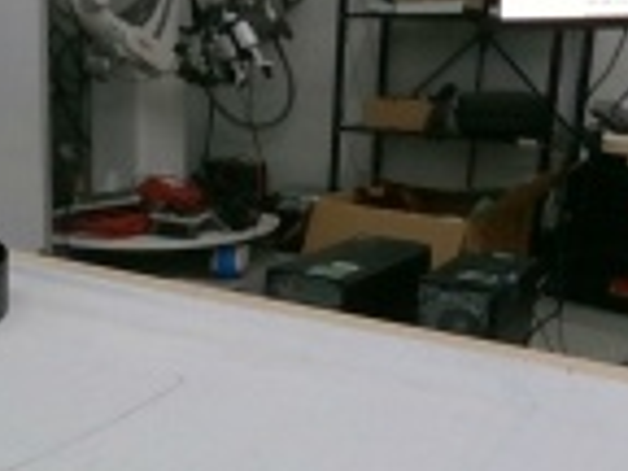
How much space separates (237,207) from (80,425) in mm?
3129

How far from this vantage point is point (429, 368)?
435 millimetres

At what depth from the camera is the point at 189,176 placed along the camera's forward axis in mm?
3566

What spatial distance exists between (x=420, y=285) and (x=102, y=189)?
1805mm

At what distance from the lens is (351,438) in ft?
1.165

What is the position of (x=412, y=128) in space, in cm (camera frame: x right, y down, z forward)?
(30.4, -34.4, 327.9)

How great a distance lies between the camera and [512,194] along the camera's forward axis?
2752 mm

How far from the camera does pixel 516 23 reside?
5.846 ft

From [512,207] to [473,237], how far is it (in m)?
0.197

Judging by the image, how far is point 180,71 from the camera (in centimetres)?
329.6

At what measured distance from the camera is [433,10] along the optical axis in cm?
316.9

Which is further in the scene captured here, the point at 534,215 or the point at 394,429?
the point at 534,215

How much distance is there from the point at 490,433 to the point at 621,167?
2.653 meters

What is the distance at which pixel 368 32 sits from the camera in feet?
11.743

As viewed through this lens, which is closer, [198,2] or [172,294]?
[172,294]

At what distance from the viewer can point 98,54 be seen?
3120 mm

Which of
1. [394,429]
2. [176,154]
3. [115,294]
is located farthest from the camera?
[176,154]

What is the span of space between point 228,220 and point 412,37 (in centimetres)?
88.7

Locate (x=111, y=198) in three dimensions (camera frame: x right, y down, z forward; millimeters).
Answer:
(-724, -135, 3348)

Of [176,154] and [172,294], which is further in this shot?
[176,154]

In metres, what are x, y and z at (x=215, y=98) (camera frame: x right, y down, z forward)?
(-0.392, -0.533, 3.762)

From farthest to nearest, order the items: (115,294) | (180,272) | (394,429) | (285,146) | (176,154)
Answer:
(285,146) → (176,154) → (180,272) → (115,294) → (394,429)
